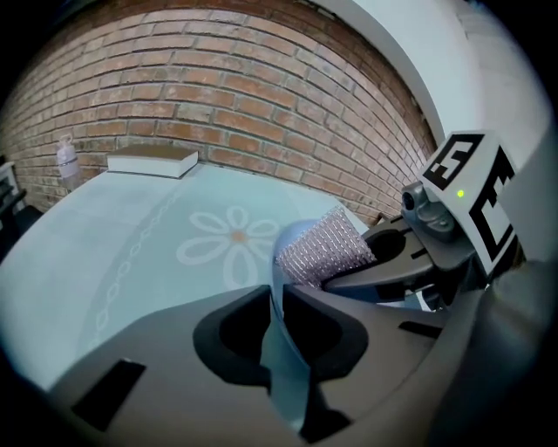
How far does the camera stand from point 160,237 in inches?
5.06

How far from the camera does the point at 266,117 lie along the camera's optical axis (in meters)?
0.351

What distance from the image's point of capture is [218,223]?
0.611ft

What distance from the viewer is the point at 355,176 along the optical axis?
56.3cm

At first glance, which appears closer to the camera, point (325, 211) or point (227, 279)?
point (227, 279)

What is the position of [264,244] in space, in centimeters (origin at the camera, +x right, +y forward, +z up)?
(-1.8, 18.4, -3.4)

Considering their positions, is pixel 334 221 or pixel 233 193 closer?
pixel 334 221

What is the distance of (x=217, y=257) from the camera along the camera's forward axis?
14.0 centimetres

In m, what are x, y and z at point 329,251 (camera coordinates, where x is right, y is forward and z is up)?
(0.048, 0.116, -0.028)

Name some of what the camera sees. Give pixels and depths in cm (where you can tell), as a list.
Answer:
- white book (153, 161)
- scrubber (323, 249): 11.7 cm
- bottle (66, 156)

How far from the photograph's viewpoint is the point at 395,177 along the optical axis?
0.638m

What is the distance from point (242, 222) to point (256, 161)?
0.993ft

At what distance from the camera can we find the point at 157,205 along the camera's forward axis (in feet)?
0.542

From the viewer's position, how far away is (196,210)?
191mm

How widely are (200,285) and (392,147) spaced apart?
912 millimetres

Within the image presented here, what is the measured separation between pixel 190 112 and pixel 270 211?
39.3 cm

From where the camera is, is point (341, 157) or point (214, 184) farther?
point (341, 157)

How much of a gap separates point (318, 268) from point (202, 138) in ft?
1.522
